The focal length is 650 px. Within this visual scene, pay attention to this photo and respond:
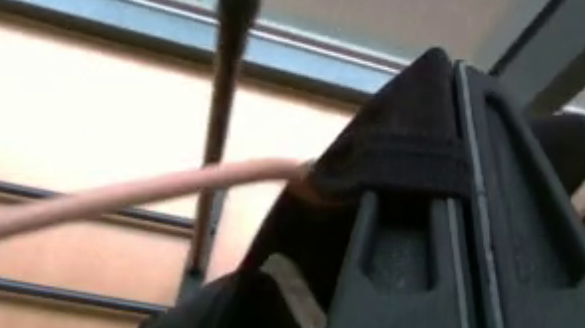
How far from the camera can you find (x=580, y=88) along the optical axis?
102.6cm

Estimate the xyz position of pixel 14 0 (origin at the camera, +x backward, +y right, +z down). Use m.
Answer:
(-1.348, -0.540, -0.325)

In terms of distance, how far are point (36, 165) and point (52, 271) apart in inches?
7.98

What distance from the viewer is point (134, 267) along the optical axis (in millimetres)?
1211

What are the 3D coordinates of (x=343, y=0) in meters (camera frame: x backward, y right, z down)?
(-1.252, 0.102, -0.322)

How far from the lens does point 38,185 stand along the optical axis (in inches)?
49.00

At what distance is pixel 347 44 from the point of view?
4.512 feet

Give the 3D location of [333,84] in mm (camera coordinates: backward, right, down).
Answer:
(-1383, 92, -171)

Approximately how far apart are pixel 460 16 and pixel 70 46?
79.7 centimetres

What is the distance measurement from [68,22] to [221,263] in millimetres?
582

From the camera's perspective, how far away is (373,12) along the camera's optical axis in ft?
4.147

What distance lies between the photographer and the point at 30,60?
1356 millimetres

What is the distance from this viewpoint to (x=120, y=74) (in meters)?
1.378

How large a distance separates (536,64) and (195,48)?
0.691 metres

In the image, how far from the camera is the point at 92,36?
1.394 metres

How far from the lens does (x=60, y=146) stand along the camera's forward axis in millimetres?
1286

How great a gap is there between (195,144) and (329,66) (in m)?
0.326

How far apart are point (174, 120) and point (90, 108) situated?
0.158 m
